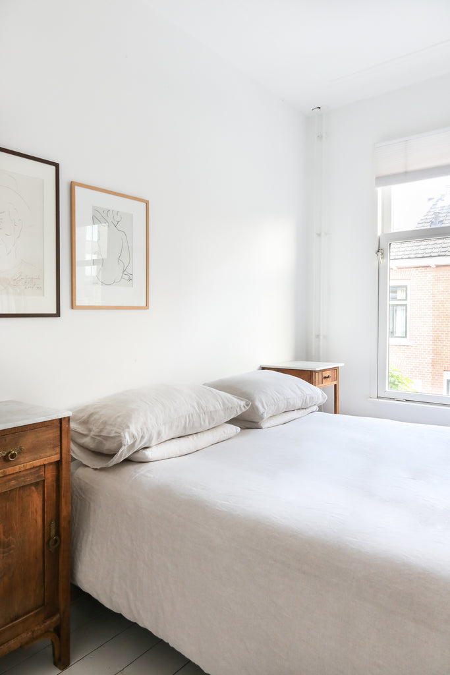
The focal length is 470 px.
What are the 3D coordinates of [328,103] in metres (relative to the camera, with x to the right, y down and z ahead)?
(0.76, -1.73, 3.45)

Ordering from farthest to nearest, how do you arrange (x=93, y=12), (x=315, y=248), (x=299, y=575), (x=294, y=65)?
(x=315, y=248), (x=294, y=65), (x=93, y=12), (x=299, y=575)

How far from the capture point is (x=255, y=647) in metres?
1.18

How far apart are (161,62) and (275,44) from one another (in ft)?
2.40

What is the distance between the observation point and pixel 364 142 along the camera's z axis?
340 cm

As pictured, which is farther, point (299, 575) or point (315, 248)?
point (315, 248)

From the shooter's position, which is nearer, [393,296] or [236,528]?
[236,528]

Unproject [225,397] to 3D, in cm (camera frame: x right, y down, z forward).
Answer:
(0, 27, 215)

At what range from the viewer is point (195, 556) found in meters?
1.33

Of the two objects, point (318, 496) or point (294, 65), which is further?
point (294, 65)

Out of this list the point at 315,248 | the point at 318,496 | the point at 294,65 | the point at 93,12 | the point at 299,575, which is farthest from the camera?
the point at 315,248

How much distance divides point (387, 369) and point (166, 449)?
213 cm

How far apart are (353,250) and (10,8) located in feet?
8.34

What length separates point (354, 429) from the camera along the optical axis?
2.29m

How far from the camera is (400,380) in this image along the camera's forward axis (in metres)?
3.33

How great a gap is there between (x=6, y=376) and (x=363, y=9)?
8.05 feet

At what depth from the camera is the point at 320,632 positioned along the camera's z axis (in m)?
1.08

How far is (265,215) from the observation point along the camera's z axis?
3234 millimetres

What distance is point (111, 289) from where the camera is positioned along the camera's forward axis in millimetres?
2170

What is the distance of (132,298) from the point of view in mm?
2268

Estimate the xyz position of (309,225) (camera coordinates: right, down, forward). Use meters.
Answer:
(0.66, -0.89, 3.69)

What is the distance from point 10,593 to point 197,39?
9.07ft

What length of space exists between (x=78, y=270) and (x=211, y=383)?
94 centimetres
